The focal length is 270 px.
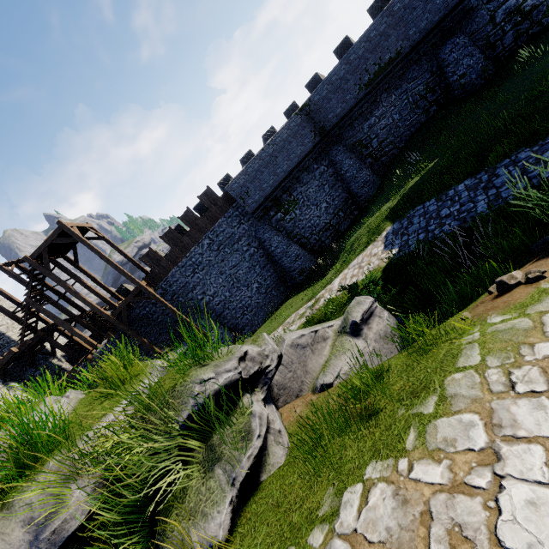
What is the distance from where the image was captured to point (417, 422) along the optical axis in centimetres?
223

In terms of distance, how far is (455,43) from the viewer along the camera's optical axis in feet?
50.0

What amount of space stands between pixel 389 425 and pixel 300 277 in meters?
18.4

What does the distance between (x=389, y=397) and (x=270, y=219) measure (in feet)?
63.3

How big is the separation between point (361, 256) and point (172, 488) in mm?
10686

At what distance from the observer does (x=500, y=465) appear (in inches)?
63.8

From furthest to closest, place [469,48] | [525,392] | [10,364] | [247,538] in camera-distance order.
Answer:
[10,364], [469,48], [247,538], [525,392]

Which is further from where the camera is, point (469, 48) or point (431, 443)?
point (469, 48)

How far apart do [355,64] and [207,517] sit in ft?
73.0

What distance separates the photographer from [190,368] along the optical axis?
12.2 ft

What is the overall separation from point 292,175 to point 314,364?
18.2 metres

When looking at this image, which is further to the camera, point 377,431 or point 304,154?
point 304,154

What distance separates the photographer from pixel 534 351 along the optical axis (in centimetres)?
222

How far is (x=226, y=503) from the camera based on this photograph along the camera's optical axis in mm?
2480

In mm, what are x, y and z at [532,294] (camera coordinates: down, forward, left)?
(220, 2996, -2814)

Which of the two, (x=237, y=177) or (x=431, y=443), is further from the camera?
(x=237, y=177)

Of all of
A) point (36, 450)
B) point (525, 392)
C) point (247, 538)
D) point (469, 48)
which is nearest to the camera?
point (525, 392)

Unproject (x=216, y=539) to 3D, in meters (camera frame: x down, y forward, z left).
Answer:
(2.22, 2.30, 0.49)

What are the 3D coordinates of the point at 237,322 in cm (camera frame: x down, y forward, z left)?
(377, 2175, 296)

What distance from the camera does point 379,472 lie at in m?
2.02

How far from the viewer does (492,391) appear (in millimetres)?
2078

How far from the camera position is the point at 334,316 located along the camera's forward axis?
9.91 metres

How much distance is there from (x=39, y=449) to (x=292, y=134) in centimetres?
2116
